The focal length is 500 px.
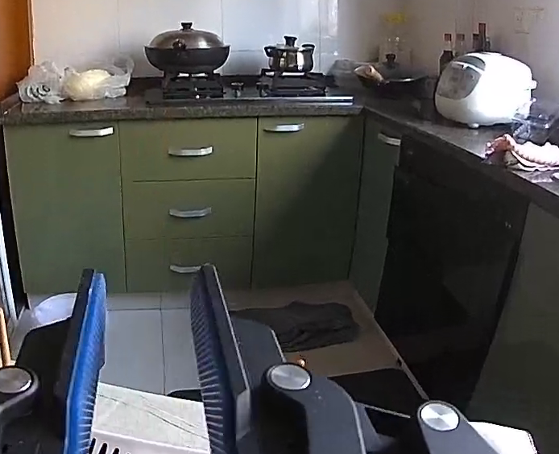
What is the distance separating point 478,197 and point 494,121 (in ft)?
1.252

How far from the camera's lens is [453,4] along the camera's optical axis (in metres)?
1.865

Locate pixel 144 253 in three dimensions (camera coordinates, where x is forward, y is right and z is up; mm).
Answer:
(1789, -494, -103)

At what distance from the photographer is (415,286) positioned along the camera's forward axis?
4.904 feet

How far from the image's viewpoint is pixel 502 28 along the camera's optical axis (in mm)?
1660

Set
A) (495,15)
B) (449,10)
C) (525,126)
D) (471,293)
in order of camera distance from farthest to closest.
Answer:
(449,10)
(495,15)
(525,126)
(471,293)

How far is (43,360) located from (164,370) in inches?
62.76

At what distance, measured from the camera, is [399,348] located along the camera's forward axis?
1.612m

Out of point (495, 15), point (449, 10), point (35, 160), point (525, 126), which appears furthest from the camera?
point (449, 10)

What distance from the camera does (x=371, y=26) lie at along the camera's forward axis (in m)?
2.218

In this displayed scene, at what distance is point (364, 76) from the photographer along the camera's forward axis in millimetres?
1863

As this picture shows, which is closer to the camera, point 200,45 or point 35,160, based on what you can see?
point 35,160

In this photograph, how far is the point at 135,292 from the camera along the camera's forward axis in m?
1.852

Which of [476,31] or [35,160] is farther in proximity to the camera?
[476,31]

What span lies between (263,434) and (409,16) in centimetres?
239.3

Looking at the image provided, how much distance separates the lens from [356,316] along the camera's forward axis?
1.897 m

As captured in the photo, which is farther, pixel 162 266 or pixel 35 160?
pixel 162 266

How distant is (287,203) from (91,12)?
1166 mm

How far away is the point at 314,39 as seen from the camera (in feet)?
7.110

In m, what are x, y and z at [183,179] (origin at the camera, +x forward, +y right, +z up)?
(1.699, -0.334, 0.166)

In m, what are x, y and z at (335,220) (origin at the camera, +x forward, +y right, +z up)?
(1.910, 0.217, 0.020)

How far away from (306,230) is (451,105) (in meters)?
0.732

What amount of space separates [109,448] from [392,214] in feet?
4.815
